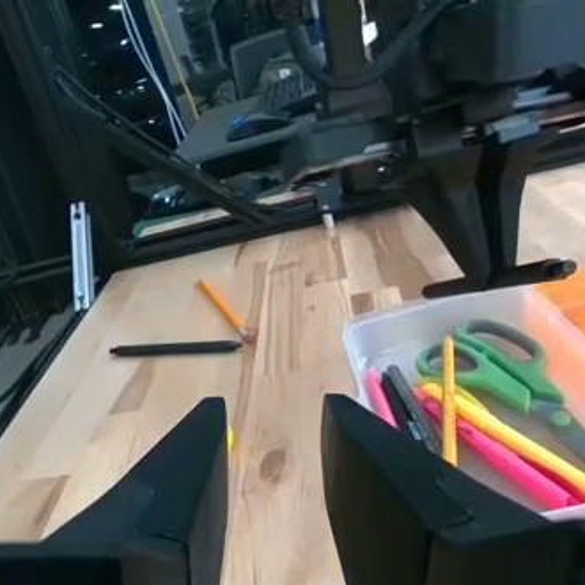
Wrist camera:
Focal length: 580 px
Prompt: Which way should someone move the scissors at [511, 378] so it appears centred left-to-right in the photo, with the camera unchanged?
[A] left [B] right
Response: A

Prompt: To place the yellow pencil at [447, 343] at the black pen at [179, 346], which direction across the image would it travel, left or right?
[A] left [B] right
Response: A

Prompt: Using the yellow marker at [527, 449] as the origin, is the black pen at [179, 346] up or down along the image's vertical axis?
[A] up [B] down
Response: A

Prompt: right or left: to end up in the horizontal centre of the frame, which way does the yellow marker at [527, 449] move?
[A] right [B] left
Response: B

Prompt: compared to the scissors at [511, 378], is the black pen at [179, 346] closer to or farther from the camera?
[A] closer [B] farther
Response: B

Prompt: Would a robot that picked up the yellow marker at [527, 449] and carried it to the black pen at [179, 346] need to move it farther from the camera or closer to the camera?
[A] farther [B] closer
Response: A

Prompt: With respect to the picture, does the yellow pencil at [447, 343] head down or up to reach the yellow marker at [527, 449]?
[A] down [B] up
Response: A

